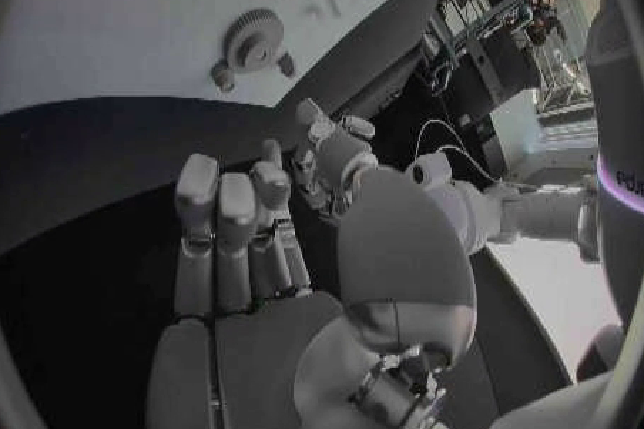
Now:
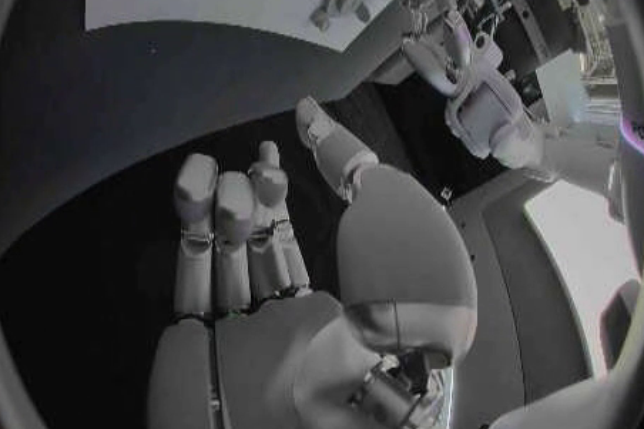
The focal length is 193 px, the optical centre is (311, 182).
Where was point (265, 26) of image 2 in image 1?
[147, 90]
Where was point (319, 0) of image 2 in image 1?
[216, 52]
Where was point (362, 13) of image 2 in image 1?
[285, 65]
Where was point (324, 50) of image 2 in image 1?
[249, 108]
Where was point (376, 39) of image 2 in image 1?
[317, 91]
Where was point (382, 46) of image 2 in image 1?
[326, 98]
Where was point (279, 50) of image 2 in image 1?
[181, 113]
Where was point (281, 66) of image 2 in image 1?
[190, 128]
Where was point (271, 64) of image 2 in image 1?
[175, 128]
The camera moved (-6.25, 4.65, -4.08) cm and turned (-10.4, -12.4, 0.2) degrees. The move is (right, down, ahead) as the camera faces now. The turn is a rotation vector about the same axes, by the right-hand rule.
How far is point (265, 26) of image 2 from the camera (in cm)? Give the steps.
In image 1: (147, 90)
Lens distortion: too large to triangulate
Depth by eye ≈ 17.4 cm
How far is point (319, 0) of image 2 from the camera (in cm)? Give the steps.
In image 1: (216, 52)
Lens distortion: too large to triangulate
Depth by eye ≈ 18.5 cm
